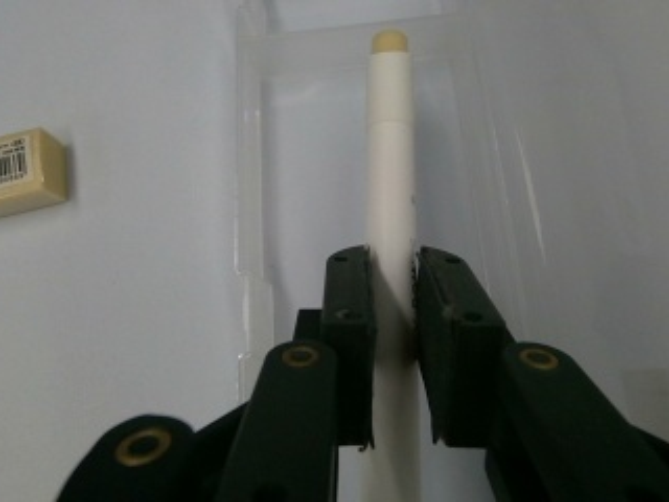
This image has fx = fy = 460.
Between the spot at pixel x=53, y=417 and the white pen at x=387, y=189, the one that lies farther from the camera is the spot at pixel x=53, y=417.
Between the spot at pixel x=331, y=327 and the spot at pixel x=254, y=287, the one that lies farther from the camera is the spot at pixel x=254, y=287.
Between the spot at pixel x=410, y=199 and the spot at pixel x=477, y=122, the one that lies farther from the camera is the spot at pixel x=477, y=122.
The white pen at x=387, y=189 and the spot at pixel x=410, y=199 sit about 0.6 cm from each other.
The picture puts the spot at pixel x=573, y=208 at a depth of 13.6 cm.
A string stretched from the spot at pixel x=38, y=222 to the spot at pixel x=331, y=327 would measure 12.9 cm.
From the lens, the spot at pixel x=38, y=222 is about 15.4 cm away.
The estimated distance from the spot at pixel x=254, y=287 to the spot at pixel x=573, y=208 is 10.1 cm.
